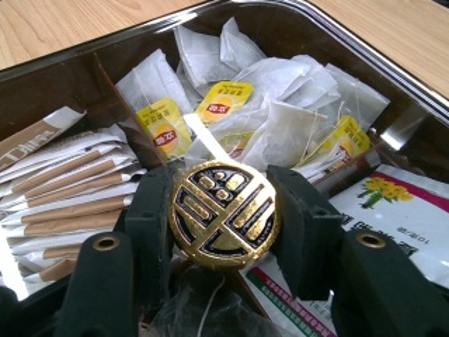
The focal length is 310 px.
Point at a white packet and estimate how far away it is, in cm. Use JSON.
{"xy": [25, 142], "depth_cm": 15.1}
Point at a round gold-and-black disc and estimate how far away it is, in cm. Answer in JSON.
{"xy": [223, 219], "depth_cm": 8.3}
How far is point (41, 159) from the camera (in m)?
0.15
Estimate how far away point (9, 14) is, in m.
0.29
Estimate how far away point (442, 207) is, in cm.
13.2
